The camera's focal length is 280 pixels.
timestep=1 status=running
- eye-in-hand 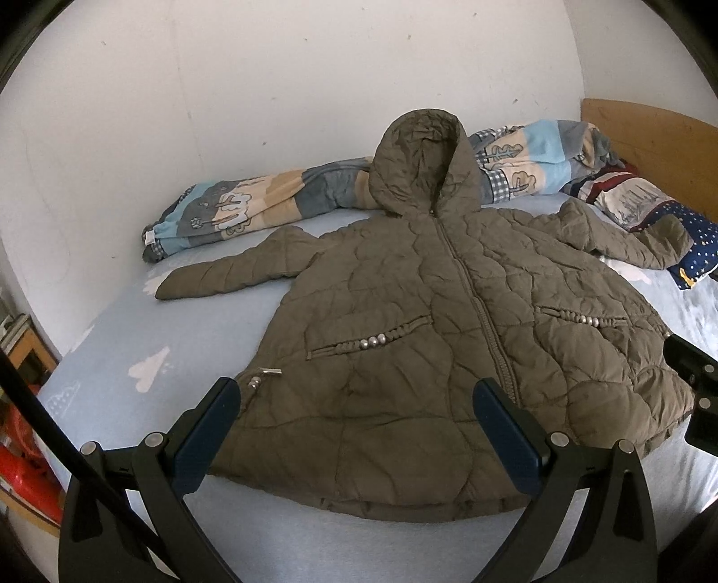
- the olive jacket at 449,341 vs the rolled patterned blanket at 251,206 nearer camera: olive jacket
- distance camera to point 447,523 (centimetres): 14.6
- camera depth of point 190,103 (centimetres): 90.8
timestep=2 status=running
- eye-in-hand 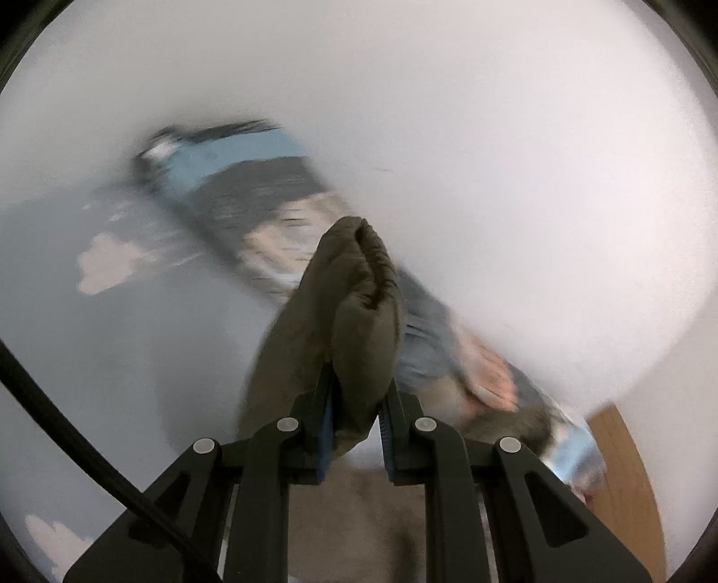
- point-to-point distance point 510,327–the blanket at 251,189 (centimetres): 95.3
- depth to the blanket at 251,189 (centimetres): 47.0
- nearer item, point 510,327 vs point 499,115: point 499,115
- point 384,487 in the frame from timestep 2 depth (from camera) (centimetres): 33.4
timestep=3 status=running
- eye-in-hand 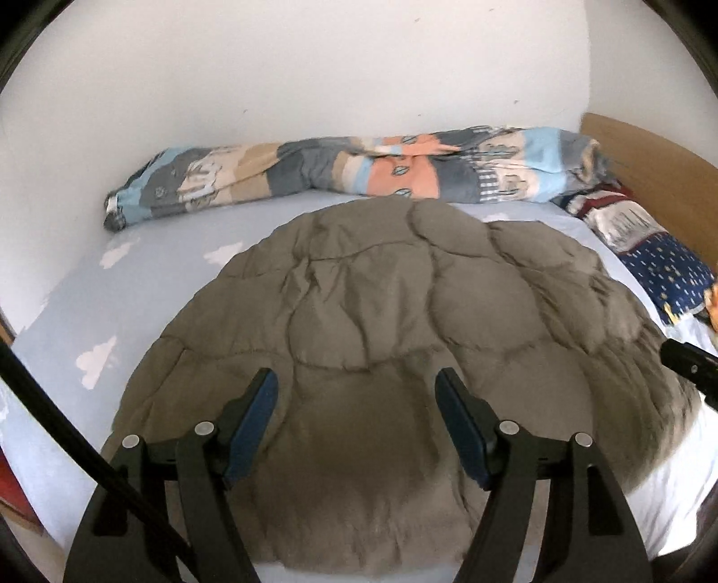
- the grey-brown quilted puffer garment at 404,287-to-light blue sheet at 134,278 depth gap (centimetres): 23.5
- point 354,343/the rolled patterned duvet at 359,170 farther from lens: rolled patterned duvet at 359,170
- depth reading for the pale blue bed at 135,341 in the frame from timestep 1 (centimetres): 41.8
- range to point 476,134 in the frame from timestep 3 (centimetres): 66.9
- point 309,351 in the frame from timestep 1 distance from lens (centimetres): 28.2
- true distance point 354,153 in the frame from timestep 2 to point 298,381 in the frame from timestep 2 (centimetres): 87.4
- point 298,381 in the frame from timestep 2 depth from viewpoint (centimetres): 12.8
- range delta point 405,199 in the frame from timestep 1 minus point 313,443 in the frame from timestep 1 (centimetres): 38.0
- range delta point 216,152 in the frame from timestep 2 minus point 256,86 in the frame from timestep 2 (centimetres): -7.4
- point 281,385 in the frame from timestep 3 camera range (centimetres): 14.3
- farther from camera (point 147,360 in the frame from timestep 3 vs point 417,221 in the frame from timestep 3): point 417,221 in the frame from timestep 3
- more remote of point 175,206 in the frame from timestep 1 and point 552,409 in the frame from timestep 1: point 175,206 in the frame from timestep 1
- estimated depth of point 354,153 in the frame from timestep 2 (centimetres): 82.5
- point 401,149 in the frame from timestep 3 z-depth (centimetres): 65.8
